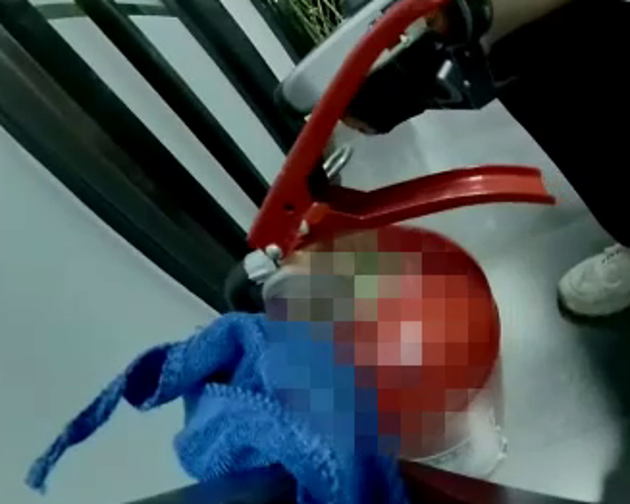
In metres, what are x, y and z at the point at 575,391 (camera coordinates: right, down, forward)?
(0.422, 0.204, 0.324)

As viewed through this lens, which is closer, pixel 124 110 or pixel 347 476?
pixel 347 476

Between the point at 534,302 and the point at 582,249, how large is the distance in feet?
0.57

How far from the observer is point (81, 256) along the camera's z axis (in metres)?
0.28

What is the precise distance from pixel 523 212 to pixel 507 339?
12.74 inches

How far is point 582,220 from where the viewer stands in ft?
1.64

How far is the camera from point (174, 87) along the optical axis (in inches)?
17.31

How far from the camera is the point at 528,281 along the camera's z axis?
48.4 cm

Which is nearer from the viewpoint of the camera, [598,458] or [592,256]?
[598,458]

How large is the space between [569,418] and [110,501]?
2.009 ft

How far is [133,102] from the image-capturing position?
461mm

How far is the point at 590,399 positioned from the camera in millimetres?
304

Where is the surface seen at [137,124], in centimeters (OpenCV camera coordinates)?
(-28.9, -22.1, 44.6)

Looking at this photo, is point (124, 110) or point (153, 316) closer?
point (153, 316)

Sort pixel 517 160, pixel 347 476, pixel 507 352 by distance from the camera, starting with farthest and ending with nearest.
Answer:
pixel 517 160, pixel 507 352, pixel 347 476

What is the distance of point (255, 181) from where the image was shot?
589 millimetres

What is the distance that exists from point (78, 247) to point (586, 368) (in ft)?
2.43

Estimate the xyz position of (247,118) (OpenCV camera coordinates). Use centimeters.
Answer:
(-21.5, -43.1, 92.4)

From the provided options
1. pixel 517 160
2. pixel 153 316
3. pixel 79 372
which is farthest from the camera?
pixel 517 160

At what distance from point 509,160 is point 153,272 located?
2.815ft

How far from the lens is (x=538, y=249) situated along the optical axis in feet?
1.69

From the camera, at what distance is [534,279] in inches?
18.92

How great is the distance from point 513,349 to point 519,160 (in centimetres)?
53.9
